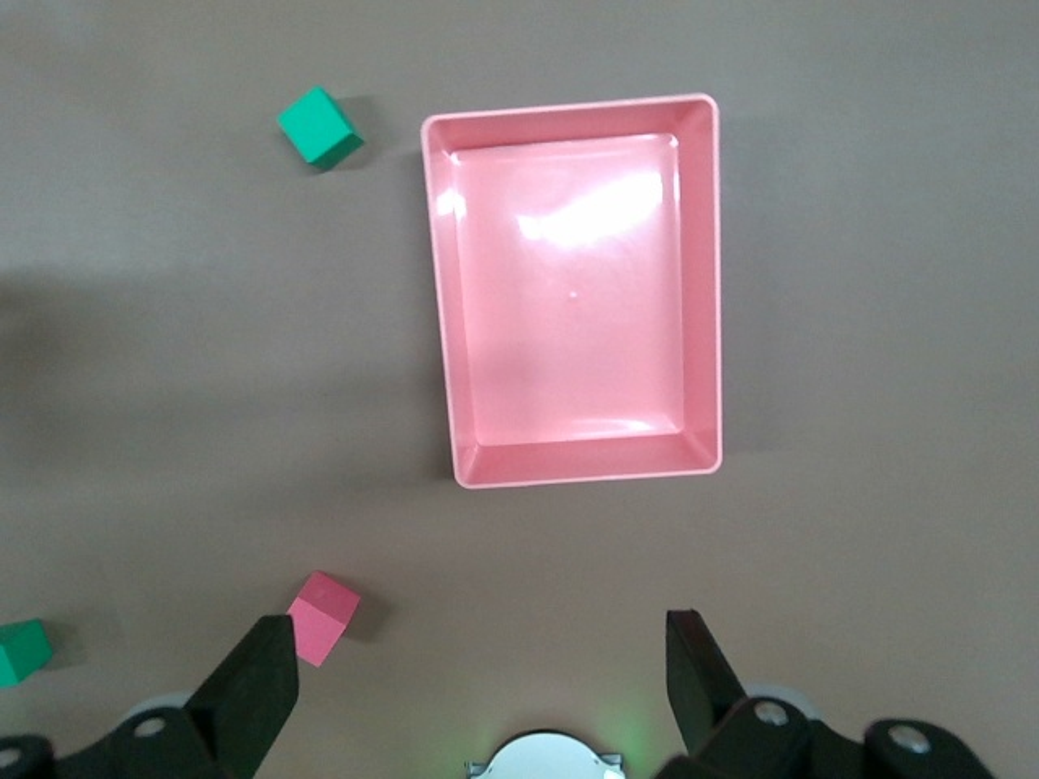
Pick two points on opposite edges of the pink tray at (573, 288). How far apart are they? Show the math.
True size ≈ 32.7 cm
Opposite edges: (568, 106), (597, 478)
Apparent size = √((597 − 568)² + (478 − 106)²) = 373 px
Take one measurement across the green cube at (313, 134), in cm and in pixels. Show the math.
True size ≈ 5.2 cm
Opposite edges: (296, 148), (342, 113)
Apparent size = √((342 − 296)² + (148 − 113)²) = 58 px
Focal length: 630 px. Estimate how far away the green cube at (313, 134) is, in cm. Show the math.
Depth = focal length × true size ÷ apparent size = 630 × 5.2 ÷ 58 = 56.5 cm
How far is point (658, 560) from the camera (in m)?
0.691
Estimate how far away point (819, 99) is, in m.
0.588
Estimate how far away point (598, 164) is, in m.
0.603
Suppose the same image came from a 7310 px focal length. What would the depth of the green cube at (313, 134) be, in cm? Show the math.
Depth = focal length × true size ÷ apparent size = 7310 × 5.2 ÷ 58 = 655.4 cm
